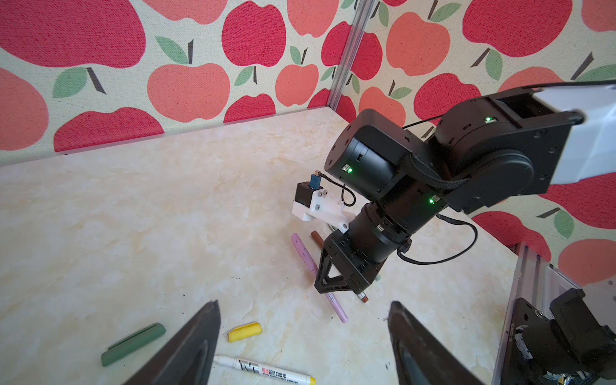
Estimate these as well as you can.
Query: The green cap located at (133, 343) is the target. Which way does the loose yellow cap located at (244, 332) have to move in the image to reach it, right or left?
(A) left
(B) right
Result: A
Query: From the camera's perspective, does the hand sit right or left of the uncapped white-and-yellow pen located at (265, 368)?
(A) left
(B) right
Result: B
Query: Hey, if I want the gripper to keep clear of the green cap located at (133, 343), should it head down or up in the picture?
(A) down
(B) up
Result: B
